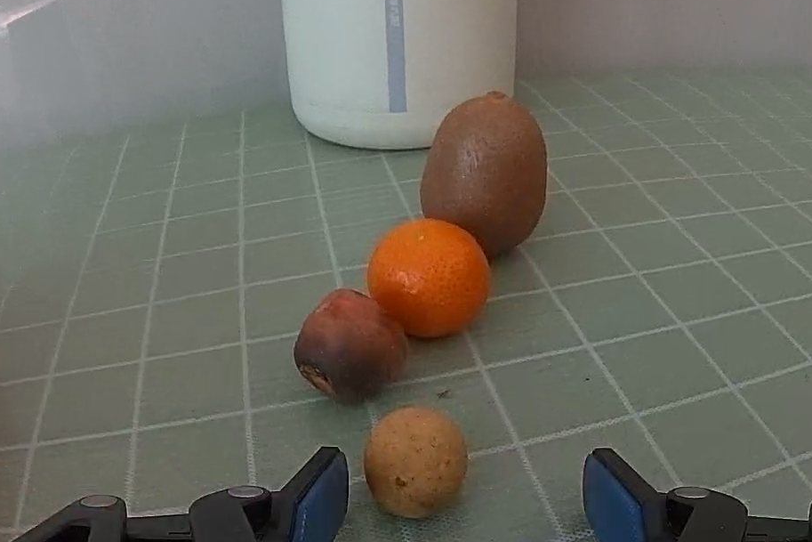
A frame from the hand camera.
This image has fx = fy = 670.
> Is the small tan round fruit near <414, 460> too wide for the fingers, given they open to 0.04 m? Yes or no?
No.
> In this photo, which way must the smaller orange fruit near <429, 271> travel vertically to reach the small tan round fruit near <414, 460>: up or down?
down
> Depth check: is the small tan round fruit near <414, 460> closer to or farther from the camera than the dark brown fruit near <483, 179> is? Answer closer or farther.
closer
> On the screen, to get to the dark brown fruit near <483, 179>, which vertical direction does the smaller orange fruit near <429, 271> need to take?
up
